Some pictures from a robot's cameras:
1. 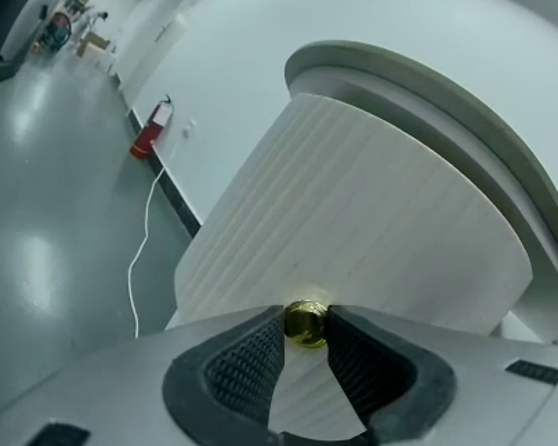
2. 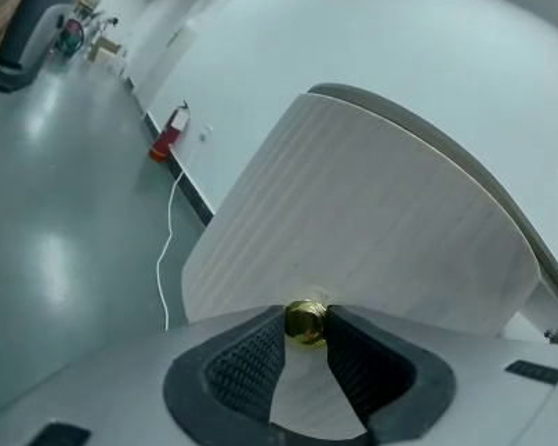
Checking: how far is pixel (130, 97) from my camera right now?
That's 211.5 cm.
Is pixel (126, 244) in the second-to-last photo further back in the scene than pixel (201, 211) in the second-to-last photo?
no
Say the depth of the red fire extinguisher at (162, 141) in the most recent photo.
It's about 133.4 cm away.
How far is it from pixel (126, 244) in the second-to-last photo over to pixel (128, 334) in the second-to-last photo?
Roughly 37.0 cm.
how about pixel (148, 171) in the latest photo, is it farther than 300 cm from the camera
no
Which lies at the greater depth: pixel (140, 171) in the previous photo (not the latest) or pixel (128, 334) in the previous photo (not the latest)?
Pixel (140, 171) in the previous photo (not the latest) sits farther back.
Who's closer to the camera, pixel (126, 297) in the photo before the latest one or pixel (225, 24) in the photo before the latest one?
That's pixel (126, 297) in the photo before the latest one.
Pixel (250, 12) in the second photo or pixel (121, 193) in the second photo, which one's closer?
Pixel (121, 193) in the second photo is nearer the lens.
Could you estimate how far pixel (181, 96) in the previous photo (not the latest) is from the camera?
Approximately 129.2 cm.
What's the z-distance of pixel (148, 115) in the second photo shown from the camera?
Estimated at 180.7 cm.
